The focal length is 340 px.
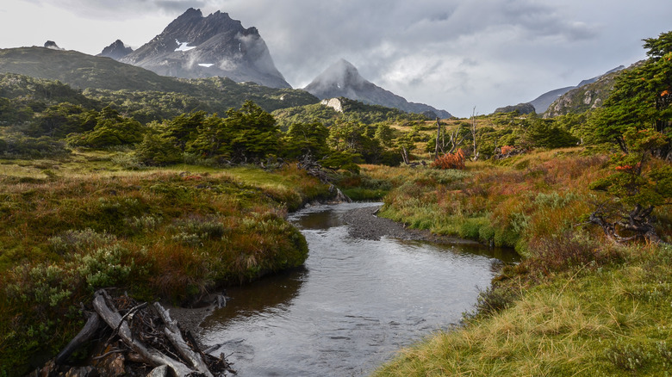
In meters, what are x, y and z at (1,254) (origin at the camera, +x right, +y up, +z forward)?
(-8.28, -1.63, 8.37)

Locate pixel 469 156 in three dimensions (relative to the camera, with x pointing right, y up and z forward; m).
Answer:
(26.45, 6.42, 67.25)

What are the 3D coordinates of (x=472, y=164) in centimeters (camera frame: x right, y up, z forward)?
(2020, 350, 5006)

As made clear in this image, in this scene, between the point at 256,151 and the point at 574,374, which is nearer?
the point at 574,374

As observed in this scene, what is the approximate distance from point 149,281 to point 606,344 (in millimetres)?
9508

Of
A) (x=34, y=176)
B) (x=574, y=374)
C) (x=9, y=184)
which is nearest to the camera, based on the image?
(x=574, y=374)

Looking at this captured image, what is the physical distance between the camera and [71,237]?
9.76 metres

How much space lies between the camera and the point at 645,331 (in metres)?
4.79

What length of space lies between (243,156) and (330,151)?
11.4 m

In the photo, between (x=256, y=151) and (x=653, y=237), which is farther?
(x=256, y=151)

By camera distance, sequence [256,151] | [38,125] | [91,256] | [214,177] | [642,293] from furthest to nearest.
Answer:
[38,125] > [256,151] > [214,177] > [91,256] > [642,293]

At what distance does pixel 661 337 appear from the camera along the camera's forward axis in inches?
178

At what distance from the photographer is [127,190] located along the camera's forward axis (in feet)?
50.3

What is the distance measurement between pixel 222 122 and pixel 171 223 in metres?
32.7

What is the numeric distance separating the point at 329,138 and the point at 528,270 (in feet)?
203

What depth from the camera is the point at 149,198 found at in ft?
47.7

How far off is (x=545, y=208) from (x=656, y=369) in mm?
12973

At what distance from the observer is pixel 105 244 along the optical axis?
9.48 meters

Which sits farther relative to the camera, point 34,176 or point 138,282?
point 34,176

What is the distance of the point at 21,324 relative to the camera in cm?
622

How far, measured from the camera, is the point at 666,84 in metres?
21.4

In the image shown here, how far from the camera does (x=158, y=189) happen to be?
16344 mm

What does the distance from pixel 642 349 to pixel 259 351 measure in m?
6.50
